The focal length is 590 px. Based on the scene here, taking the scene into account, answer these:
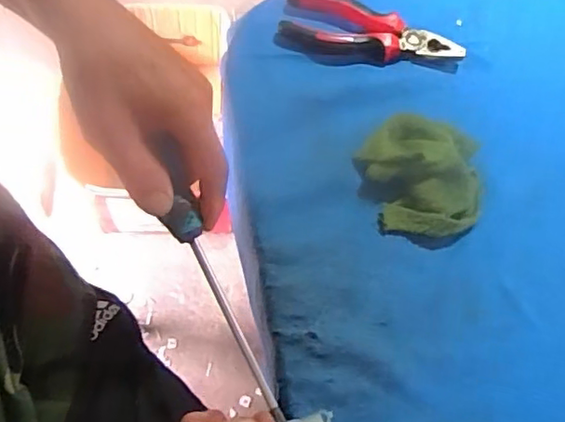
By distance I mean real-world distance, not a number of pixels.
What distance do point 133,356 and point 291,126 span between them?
223mm

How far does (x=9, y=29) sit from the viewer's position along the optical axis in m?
1.139

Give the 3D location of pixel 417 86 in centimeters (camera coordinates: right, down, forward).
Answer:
(11.6, -10.7, 51.2)

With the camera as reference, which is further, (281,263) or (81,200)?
(81,200)

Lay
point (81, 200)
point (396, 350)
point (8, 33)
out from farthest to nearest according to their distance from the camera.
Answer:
point (8, 33)
point (81, 200)
point (396, 350)

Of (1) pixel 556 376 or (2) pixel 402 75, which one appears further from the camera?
(2) pixel 402 75

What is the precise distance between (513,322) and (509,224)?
0.077m

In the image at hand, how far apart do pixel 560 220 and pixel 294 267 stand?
0.716ft

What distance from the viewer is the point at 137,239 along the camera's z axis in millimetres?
1083

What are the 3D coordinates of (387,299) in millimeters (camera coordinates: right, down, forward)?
(78, 66, 446)

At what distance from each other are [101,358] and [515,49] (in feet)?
1.441

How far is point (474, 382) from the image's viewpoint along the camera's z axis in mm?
430

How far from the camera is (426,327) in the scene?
440 mm

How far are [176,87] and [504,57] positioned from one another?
13.03 inches

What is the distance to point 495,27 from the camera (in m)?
0.541

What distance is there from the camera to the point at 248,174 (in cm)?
47.3

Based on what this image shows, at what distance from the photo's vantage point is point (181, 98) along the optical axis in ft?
1.092

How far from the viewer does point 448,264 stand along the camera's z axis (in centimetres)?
45.7

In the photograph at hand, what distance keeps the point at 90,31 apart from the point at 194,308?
78.5 cm

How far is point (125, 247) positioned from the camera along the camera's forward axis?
106.9 cm

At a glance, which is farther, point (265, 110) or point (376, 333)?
point (265, 110)

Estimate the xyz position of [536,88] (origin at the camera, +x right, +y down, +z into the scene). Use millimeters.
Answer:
(222, -107, 525)

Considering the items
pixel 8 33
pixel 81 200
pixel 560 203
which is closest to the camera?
pixel 560 203
